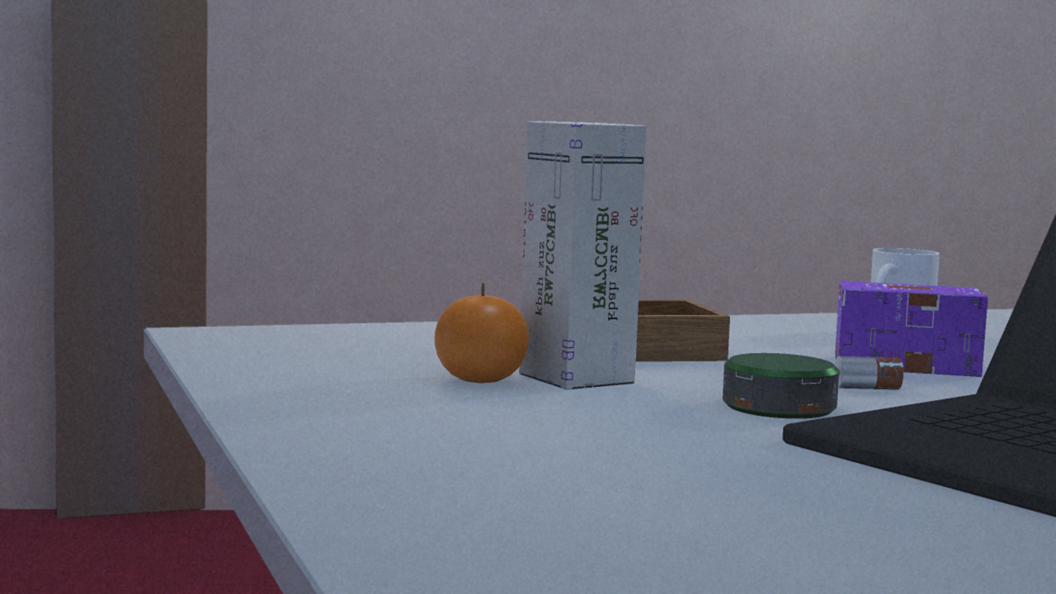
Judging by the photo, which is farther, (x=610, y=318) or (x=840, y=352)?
(x=840, y=352)

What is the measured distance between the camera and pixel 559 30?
358.7 centimetres

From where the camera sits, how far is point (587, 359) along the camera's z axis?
3.663ft

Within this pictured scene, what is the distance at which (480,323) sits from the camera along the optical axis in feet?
3.582

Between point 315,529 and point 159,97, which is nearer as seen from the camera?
point 315,529

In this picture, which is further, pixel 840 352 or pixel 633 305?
pixel 840 352

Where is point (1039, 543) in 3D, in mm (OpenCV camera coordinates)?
(268, 129, 746)

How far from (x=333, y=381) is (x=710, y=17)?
2698 millimetres

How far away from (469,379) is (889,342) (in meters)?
0.382

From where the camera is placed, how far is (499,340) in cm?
109.2

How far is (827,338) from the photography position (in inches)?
55.65

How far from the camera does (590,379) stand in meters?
1.120

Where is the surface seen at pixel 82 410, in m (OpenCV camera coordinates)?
(-1.102, 0.280, 3.518)

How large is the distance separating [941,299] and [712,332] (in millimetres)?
198

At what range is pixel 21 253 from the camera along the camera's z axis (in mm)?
3528

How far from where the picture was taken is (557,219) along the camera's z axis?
111.0 centimetres

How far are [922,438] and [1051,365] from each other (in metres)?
0.190
